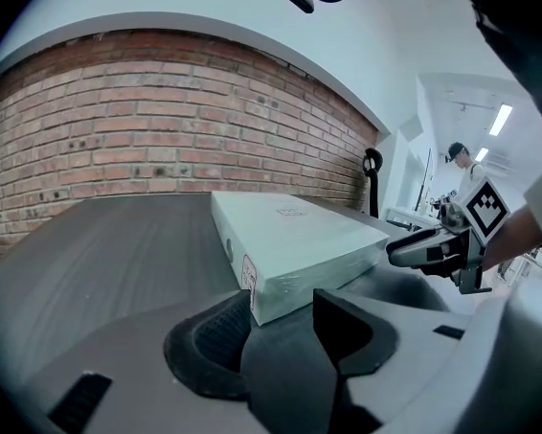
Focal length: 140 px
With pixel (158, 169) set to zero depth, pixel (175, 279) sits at -32.8cm.
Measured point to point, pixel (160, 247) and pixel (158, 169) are 44.4cm apart.
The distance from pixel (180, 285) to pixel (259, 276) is 9.7cm.
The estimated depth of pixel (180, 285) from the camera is 13.9cm.
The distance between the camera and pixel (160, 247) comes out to 19.6cm.
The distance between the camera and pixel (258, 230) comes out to 14.5cm.
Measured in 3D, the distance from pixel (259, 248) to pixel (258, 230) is 2.7cm.
